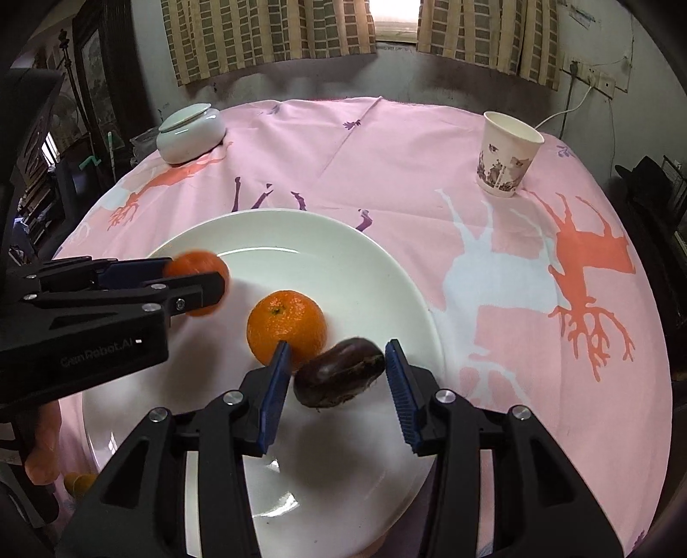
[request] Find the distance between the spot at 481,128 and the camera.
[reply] 35.1 centimetres
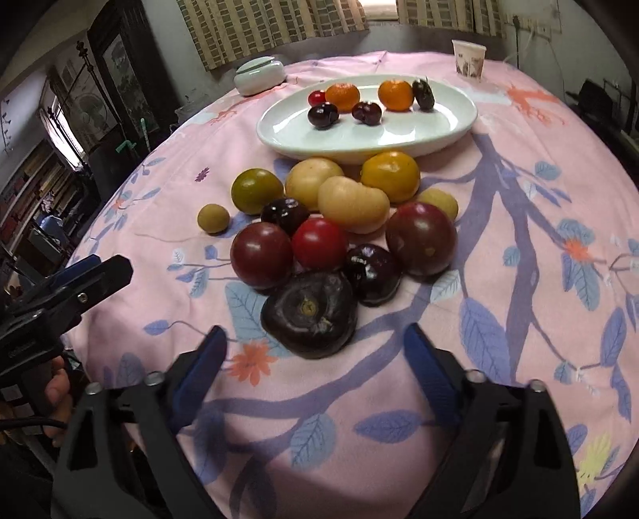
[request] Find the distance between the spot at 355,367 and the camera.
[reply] 10.6 centimetres
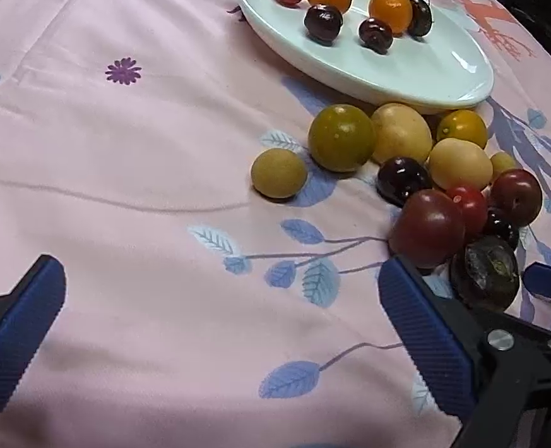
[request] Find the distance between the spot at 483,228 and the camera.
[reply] 20.7 centimetres
